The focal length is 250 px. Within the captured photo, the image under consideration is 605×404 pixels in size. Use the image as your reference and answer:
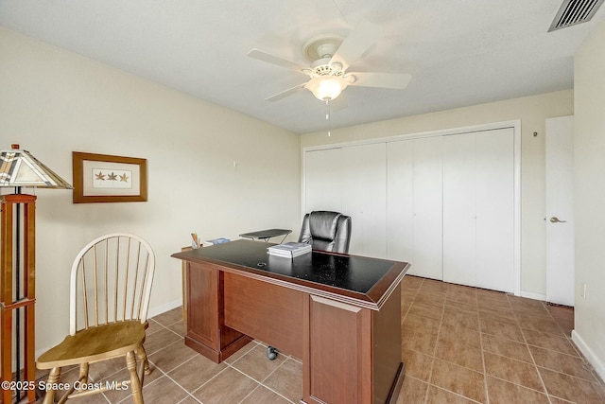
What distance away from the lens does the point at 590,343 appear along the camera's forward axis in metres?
1.77

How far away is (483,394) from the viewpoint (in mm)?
1486

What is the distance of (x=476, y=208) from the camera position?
3.17 metres

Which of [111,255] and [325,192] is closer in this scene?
[111,255]

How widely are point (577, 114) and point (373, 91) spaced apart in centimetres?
168

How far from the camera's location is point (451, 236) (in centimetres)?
335

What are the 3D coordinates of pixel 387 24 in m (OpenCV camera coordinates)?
(0.56, -1.19, 1.64)

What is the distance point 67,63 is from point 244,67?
4.46 feet

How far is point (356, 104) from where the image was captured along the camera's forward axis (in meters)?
3.11

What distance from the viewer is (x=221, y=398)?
1.47 metres

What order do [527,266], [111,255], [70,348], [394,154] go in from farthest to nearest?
[394,154], [527,266], [111,255], [70,348]

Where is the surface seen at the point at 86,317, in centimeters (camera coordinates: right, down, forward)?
(-130, 69, 147)

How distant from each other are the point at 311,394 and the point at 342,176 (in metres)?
3.33

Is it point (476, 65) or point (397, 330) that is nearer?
point (397, 330)

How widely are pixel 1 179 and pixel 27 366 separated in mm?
1091

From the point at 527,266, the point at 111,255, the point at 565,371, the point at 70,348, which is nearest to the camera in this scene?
the point at 70,348

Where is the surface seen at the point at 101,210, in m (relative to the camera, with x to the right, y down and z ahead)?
(-1.74, 0.07, 2.12)

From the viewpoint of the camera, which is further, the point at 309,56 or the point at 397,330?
the point at 309,56

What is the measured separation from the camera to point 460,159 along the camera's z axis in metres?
3.26

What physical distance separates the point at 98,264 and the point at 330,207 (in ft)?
10.6

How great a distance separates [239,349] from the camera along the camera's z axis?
6.34 feet

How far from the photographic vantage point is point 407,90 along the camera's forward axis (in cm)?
270

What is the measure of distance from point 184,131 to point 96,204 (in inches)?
43.9
